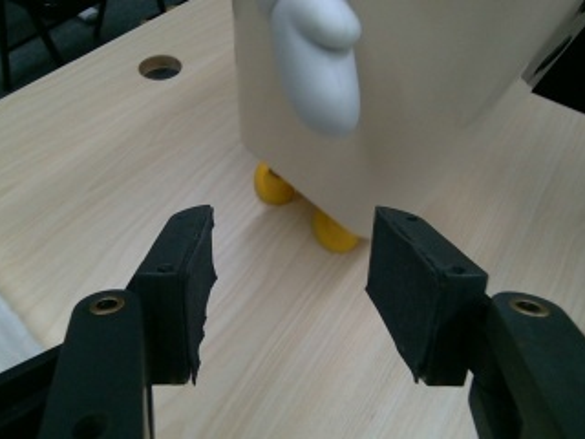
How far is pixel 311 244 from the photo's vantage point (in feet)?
1.068

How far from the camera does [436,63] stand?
6.47 inches

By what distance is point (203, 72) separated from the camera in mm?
444

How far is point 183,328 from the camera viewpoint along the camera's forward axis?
0.075 m

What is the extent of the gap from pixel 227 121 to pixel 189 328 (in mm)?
349

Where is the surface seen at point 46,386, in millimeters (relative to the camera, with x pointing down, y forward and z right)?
(28, 62, -41)

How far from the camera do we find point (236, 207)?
338 millimetres

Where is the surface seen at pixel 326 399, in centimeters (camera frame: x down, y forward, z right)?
(11.6, 25.8, 2.1)

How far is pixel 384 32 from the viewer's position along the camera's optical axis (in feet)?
0.541

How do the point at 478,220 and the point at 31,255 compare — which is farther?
the point at 478,220

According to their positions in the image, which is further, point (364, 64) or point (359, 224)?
point (359, 224)

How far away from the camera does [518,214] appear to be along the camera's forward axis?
37.1cm

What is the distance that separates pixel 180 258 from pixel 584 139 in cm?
50.0

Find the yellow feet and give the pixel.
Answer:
(333, 231)

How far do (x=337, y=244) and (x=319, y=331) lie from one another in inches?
2.81

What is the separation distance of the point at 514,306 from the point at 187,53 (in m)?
0.476

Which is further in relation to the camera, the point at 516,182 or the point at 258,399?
the point at 516,182

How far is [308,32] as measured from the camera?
157 millimetres
